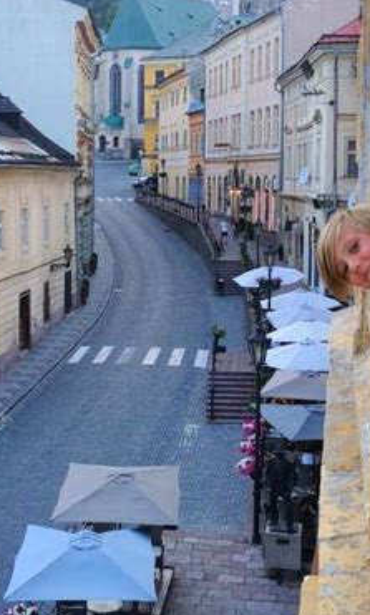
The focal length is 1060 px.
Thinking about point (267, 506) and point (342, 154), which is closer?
point (267, 506)

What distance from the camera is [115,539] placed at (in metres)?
15.1

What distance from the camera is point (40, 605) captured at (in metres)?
16.6

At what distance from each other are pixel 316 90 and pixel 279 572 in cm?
2104

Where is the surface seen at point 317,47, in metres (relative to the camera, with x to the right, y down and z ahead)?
(4.14, -8.16, 33.10)

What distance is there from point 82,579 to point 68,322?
1103 inches

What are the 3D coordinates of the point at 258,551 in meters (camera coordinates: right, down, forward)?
(1.26, 4.23, 18.64)

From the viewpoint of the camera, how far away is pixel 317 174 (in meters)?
35.7

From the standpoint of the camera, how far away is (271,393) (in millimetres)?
20804

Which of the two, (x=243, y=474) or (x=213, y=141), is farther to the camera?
(x=213, y=141)

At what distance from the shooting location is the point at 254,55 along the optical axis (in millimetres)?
53393

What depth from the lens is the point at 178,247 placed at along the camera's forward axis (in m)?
63.7

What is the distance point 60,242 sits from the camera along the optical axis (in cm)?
4279

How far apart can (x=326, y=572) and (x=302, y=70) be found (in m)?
36.1

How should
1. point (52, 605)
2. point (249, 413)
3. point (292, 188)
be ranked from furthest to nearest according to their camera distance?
point (292, 188), point (249, 413), point (52, 605)

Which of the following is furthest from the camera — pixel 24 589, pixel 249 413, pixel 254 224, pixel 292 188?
pixel 254 224

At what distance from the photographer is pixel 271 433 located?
891 inches

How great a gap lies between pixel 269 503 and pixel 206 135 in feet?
171

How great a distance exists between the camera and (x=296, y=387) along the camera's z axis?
2091cm

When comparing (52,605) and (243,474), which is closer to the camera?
(52,605)

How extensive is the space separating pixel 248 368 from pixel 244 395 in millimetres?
1905

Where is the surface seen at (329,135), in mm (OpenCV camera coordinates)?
(4504, -5408, 33225)

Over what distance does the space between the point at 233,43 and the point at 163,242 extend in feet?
46.4
